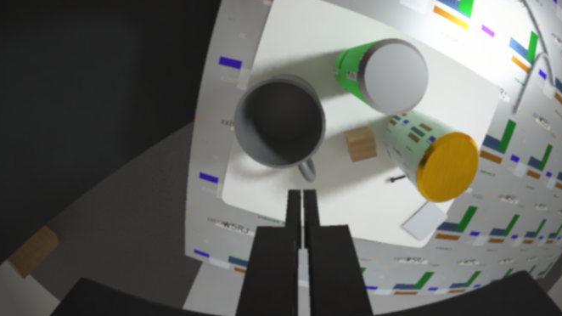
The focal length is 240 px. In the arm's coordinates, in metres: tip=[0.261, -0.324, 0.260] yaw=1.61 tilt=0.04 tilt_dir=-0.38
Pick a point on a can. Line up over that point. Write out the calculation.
Can: pixel (384, 75)
Going straight down, the gripper lands at: (303, 124)
Gap right in the picture ~ 0.055 m
Gap up in the picture ~ 0.067 m
Picture right, in the arm's axes = (cos(yaw), sin(yaw)) = (cos(1.61), sin(1.61)) = (-0.039, 0.999)
Picture up, in the arm's axes = (-sin(yaw), cos(yaw)) = (-0.999, -0.039)
Move = gap right * picture right + gap up * picture up = 0.055 * (-0.039, 0.999) + 0.067 * (-0.999, -0.039) = (-0.069, 0.052) m
Target = tip + move = (0.261, -0.324) + (-0.069, 0.052) = (0.192, -0.272) m
Length of the move = sqrt((-0.069)**2 + 0.052**2) = 0.086 m
Lined up to begin with (within 0.02 m)? 0.086 >= 0.02, so no
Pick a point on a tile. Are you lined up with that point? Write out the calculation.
Tile: pixel (424, 220)
Going straight down, the gripper lands at: (303, 124)
Gap right in the picture ~ 0.192 m
Gap up in the picture ~ -0.159 m
Picture right, in the arm's axes = (cos(yaw), sin(yaw)) = (cos(1.61), sin(1.61)) = (-0.039, 0.999)
Picture up, in the arm's axes = (-sin(yaw), cos(yaw)) = (-0.999, -0.039)
Move = gap right * picture right + gap up * picture up = 0.192 * (-0.039, 0.999) + (-0.159) * (-0.999, -0.039) = (0.151, 0.198) m
Target = tip + move = (0.261, -0.324) + (0.151, 0.198) = (0.412, -0.126) m
Length of the move = sqrt(0.151**2 + 0.198**2) = 0.249 m
Lined up (within 0.02 m)? 0.249 >= 0.02, so no
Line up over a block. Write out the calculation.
Block: pixel (361, 143)
Going straight down, the gripper lands at: (303, 124)
Gap right in the picture ~ 0.066 m
Gap up in the picture ~ -0.017 m
Picture right, in the arm's axes = (cos(yaw), sin(yaw)) = (cos(1.61), sin(1.61)) = (-0.039, 0.999)
Picture up, in the arm's axes = (-sin(yaw), cos(yaw)) = (-0.999, -0.039)
Move = gap right * picture right + gap up * picture up = 0.066 * (-0.039, 0.999) + (-0.017) * (-0.999, -0.039) = (0.014, 0.067) m
Target = tip + move = (0.261, -0.324) + (0.014, 0.067) = (0.275, -0.257) m
Length of the move = sqrt(0.014**2 + 0.067**2) = 0.068 m
Lined up to begin with (within 0.02 m)? 0.068 >= 0.02, so no
